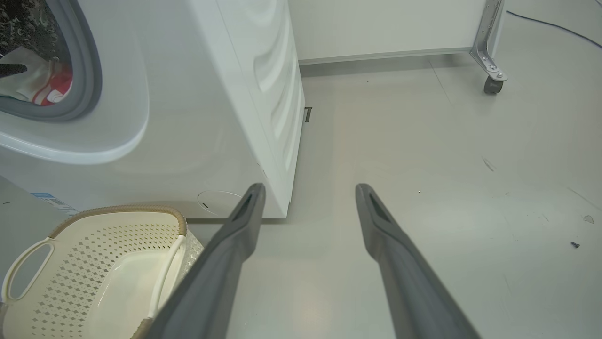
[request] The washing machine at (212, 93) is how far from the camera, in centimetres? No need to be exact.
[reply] 24cm
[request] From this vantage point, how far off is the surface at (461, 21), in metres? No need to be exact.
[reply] 0.65m
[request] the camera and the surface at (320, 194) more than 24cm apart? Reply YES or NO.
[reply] YES
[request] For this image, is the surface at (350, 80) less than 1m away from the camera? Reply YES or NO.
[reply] YES
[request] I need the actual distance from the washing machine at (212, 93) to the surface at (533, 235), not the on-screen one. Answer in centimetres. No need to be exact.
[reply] 56cm
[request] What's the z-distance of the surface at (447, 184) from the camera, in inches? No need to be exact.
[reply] 19in
